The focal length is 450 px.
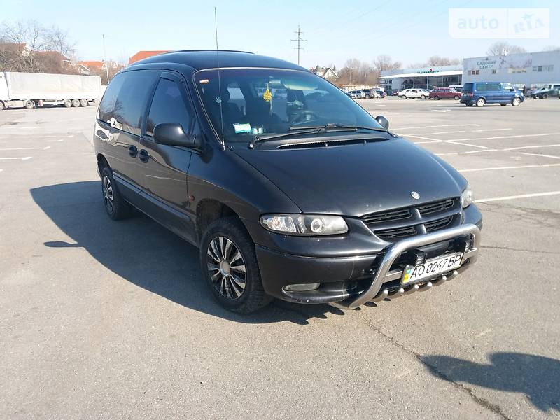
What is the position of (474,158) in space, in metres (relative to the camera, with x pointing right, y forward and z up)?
(4.71, 10.89, 1.25)

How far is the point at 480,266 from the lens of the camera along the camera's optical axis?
172 inches

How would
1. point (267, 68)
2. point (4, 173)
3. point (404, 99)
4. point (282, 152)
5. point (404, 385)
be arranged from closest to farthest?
1. point (404, 385)
2. point (282, 152)
3. point (267, 68)
4. point (4, 173)
5. point (404, 99)

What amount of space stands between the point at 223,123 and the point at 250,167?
665 millimetres

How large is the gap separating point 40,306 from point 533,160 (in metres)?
10.6

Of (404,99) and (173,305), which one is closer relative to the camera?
(173,305)

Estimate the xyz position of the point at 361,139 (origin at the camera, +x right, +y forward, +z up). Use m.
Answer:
(0.69, 3.82, 0.60)

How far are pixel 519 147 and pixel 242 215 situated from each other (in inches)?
473

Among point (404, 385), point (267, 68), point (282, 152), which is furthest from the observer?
point (267, 68)

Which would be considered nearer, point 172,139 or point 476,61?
point 172,139

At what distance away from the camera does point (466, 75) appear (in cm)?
7550

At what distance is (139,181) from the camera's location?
188 inches

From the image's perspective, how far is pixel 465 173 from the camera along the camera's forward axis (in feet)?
29.5

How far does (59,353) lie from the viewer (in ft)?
9.91

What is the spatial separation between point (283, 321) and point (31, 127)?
2285 centimetres

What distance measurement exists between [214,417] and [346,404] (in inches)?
28.8

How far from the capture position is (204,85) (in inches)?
153

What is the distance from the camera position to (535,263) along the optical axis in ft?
14.6

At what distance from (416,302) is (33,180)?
8.02 meters

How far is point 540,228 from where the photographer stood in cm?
552

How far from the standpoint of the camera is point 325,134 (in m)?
3.81

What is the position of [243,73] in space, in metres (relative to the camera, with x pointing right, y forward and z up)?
(-0.34, 4.18, 1.27)

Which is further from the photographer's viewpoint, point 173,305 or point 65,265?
point 65,265
